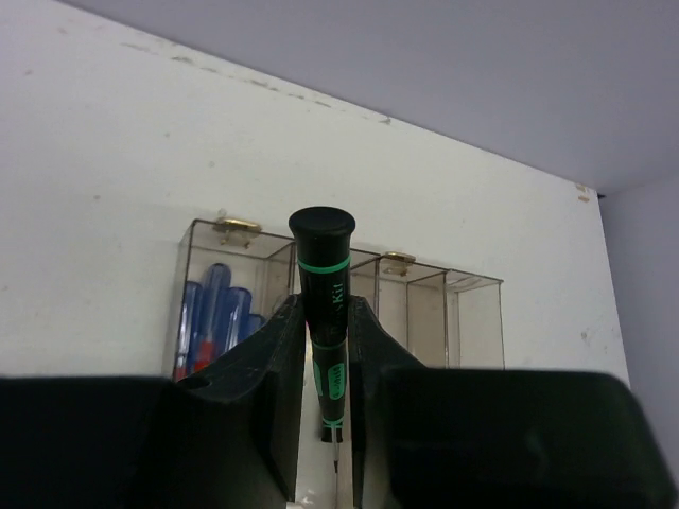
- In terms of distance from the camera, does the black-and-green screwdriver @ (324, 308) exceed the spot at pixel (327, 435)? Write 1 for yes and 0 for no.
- 0
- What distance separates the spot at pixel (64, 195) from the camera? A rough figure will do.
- Estimated at 304 millimeters.
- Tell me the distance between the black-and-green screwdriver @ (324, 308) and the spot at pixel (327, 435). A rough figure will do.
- The distance is about 257 millimeters.
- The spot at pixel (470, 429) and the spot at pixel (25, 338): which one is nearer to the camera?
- It's the spot at pixel (470, 429).
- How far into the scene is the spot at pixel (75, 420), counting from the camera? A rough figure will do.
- About 32 millimeters from the camera.
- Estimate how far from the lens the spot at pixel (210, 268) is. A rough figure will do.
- That's 330 millimeters.
